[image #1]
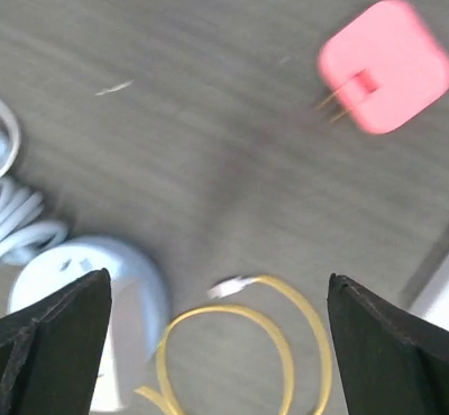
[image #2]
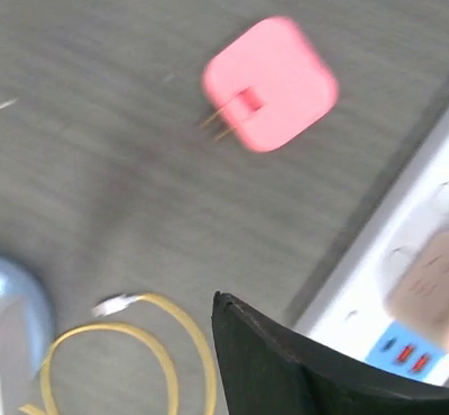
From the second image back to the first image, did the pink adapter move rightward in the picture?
yes

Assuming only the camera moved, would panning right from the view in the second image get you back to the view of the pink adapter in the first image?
no

